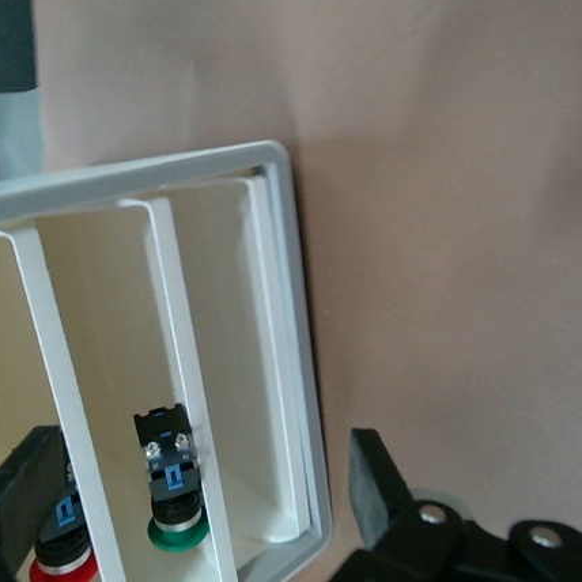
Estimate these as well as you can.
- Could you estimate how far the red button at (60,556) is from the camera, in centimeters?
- 27.8 cm
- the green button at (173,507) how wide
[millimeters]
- 29 mm
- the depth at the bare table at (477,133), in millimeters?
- 223 mm
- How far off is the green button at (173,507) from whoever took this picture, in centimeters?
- 30.1 cm
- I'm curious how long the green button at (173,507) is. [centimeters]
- 8.3 cm
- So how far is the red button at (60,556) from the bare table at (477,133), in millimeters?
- 294 mm
